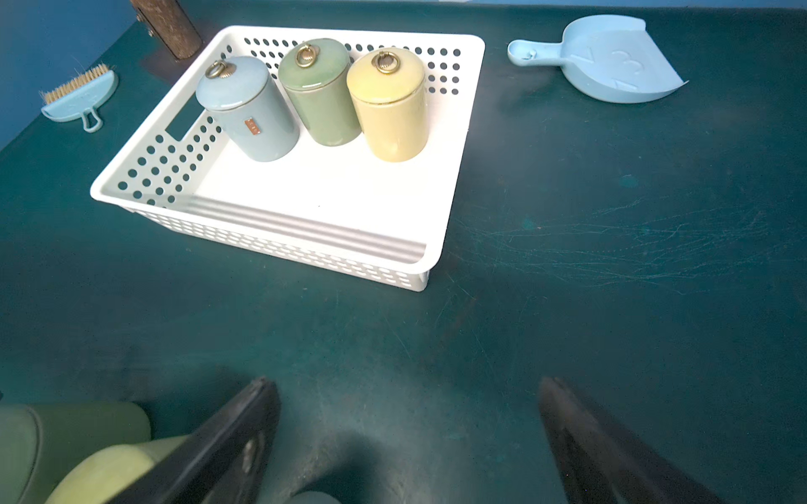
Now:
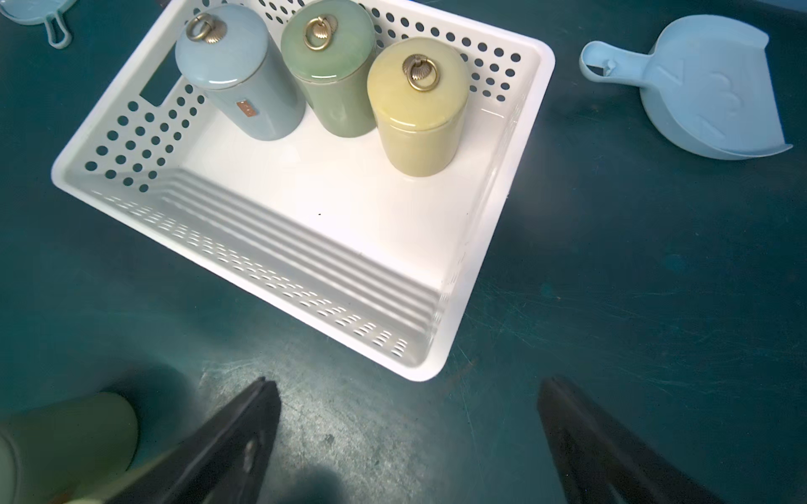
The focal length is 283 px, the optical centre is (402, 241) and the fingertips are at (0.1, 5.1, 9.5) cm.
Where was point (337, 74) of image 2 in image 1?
[322, 82]
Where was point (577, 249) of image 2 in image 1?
[545, 188]
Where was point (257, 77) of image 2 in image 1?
[260, 99]
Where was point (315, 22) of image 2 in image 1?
[303, 49]
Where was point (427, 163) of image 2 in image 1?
[404, 141]
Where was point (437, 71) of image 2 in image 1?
[397, 59]
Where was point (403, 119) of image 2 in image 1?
[378, 95]
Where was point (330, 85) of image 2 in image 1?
[317, 92]
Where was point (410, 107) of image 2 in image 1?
[382, 86]
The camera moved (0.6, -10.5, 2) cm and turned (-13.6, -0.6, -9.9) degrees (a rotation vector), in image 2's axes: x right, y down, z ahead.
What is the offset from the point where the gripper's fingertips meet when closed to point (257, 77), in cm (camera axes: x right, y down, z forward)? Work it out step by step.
Match in image 1: (260, 99)
Lens distortion: small
Without the rotation = (260, 99) rotated by (13.6, 0.6, 9.9) degrees = (276, -25)
Disparity in y = -25 - 77 = -102 px
Pixels from centre = -25 - 241 = -266 px
Depth = (focal length * move down - pixels from centre * move ahead) / disparity = (283 * (-10.5) - (-266) * 2) / (-102) = (-2971.5 - (-532)) / (-102) = -2439.5 / (-102) = 23.9 cm
Right of the camera ≈ -12.4 cm
Down from the camera ≈ -12.9 cm
Offset = (right, down, depth) - fingertips = (-12.4, -12.9, 23.9) - (0.1, 5.1, 9.5) = (-12.5, -18.0, 14.4) cm
Is that point where the fingertips would close? no
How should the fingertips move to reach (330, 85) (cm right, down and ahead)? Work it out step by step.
Match in image 1: (317, 92)
Lens distortion: small
Without the rotation = (317, 92) rotated by (13.6, 0.6, 9.9) degrees = (343, -23)
Disparity in y = -23 - 85 = -108 px
Pixels from centre = -23 - 241 = -264 px
Depth = (focal length * move down - pixels from centre * move ahead) / disparity = (283 * (-10.5) - (-264) * 2) / (-108) = (-2971.5 - (-528)) / (-108) = -2443.5 / (-108) = 22.6 cm
Right of the camera ≈ -5.8 cm
Down from the camera ≈ -11.6 cm
Offset = (right, down, depth) - fingertips = (-5.8, -11.6, 22.6) - (0.1, 5.1, 9.5) = (-5.9, -16.7, 13.1) cm
Is that point where the fingertips would close? no
